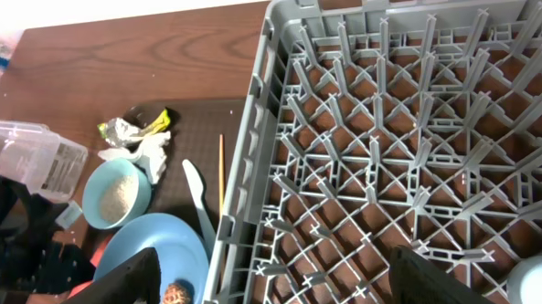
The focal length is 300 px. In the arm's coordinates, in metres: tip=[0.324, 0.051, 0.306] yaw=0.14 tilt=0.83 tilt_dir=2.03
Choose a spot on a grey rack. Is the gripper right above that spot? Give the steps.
Grey rack: pixel (449, 179)
Where the gripper would land: (359, 271)
Offset right in the picture ≈ 0.117 m
Offset up in the picture ≈ 0.106 m
Picture right, in the arm's axes = (cos(yaw), sin(yaw)) = (cos(0.14), sin(0.14)) = (0.990, 0.140)
Picture up, in the arm's axes = (-sin(yaw), cos(yaw)) = (-0.140, 0.990)
Move = offset right × picture right + offset up × picture up = 0.117 × (0.990, 0.140) + 0.106 × (-0.140, 0.990) = (0.101, 0.121) m
New position = tip + move = (0.324, 0.051) + (0.101, 0.121) = (0.425, 0.172) m
Length of the move = √(0.101² + 0.121²) = 0.158 m
Lined up (within 0.02 m)? 0.158 ≥ 0.02, so no
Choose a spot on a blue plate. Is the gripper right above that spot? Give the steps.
Blue plate: pixel (158, 231)
Where the gripper would land: (359, 271)
Offset right in the picture ≈ -0.295 m
Offset up in the picture ≈ 0.058 m
Picture right, in the arm's axes = (cos(yaw), sin(yaw)) = (cos(0.14), sin(0.14)) = (0.990, 0.140)
Picture up, in the arm's axes = (-sin(yaw), cos(yaw)) = (-0.140, 0.990)
Move = offset right × picture right + offset up × picture up = -0.295 × (0.990, 0.140) + 0.058 × (-0.140, 0.990) = (-0.300, 0.016) m
New position = tip + move = (0.324, 0.051) + (-0.300, 0.016) = (0.024, 0.067) m
Length of the move = √((-0.300)² + 0.016²) = 0.300 m
Lined up (within 0.02 m)? 0.300 ≥ 0.02, so no
